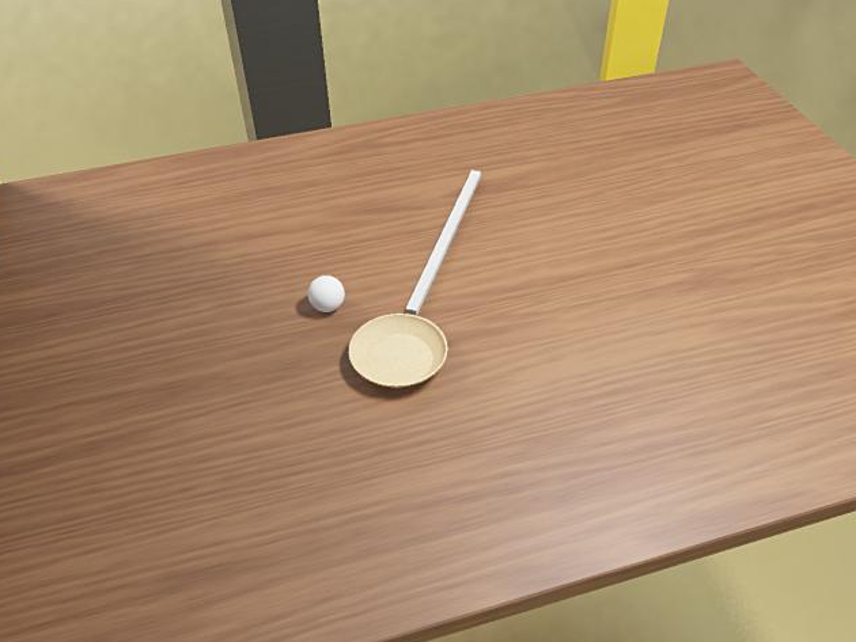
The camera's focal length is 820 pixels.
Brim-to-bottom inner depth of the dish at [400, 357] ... 1.7cm
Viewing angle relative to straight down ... 45°
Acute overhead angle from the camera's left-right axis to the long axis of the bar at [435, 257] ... 73°
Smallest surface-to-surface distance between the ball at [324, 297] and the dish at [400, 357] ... 4.8cm
